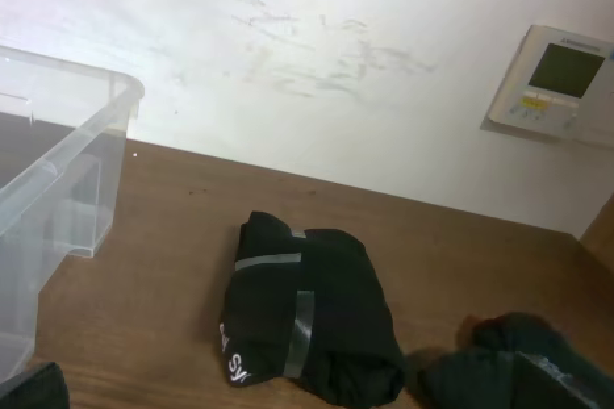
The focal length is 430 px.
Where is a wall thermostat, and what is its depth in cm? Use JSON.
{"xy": [564, 70], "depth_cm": 54.5}
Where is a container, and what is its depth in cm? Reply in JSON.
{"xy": [15, 113], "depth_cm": 38.3}
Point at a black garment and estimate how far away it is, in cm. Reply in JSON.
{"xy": [354, 367], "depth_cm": 28.6}
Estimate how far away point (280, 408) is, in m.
0.285
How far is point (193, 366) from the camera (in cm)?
29.7
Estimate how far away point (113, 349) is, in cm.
29.3
